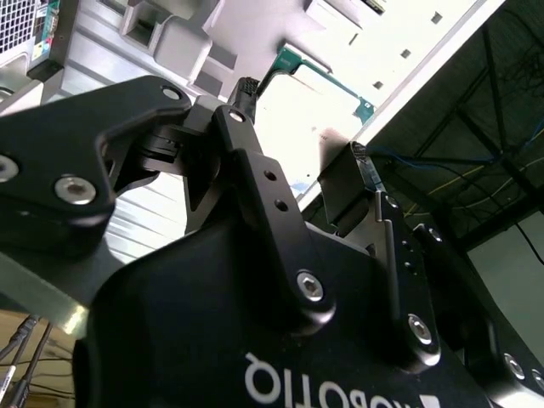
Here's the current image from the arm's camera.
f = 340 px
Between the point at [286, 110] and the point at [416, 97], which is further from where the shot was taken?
The point at [416, 97]
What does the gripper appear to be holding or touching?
It appears to be holding a flat, pale part with green edges, which looks like a computer chip.
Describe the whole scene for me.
A close view of a black robot gripper with metal bolts and upside-down white lettering fills much of the photo. Beyond it are a ribbed metal surface and pale grey fixtures with slots and holes. Cables and dark framework show in the background on the right, with more cables at the lower left.
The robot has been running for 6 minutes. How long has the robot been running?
It has been running for 6 minutes.
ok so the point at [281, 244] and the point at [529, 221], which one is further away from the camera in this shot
The point at [529, 221]
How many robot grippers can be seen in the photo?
There is one robot gripper.
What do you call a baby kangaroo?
A joey.
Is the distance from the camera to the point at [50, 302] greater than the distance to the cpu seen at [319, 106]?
No
